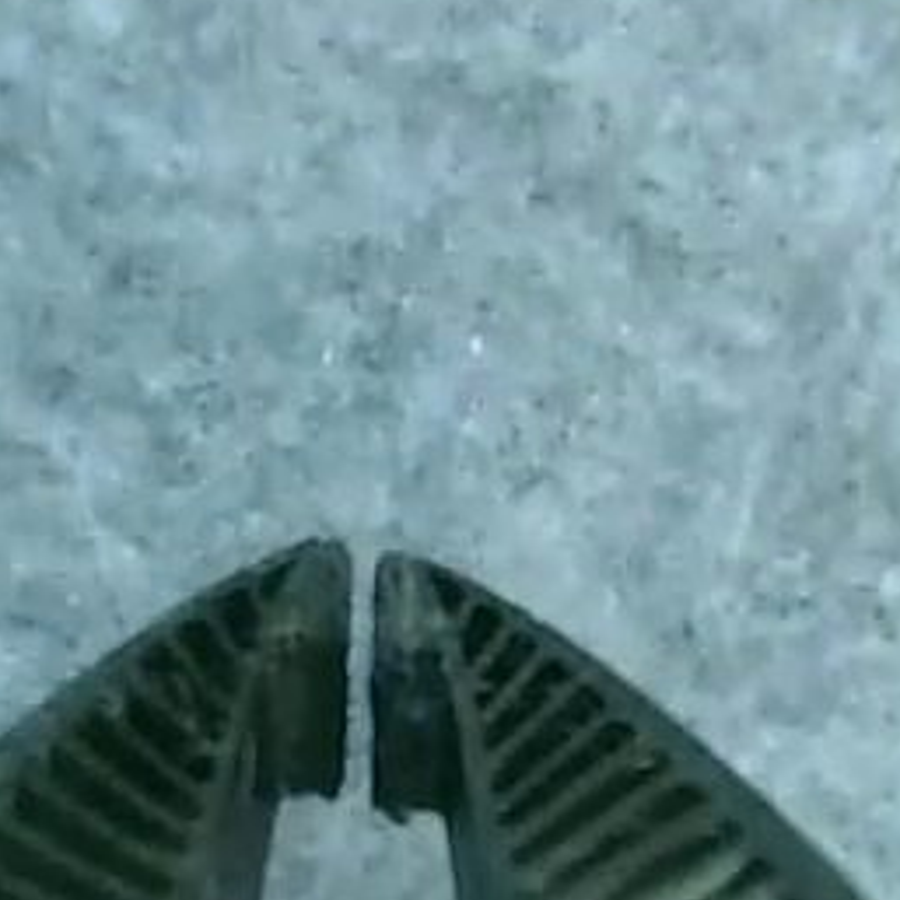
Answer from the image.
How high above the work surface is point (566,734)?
31mm
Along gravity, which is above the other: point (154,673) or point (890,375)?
Point (154,673)
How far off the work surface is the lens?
137mm
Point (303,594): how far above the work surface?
21mm
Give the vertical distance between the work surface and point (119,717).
31mm
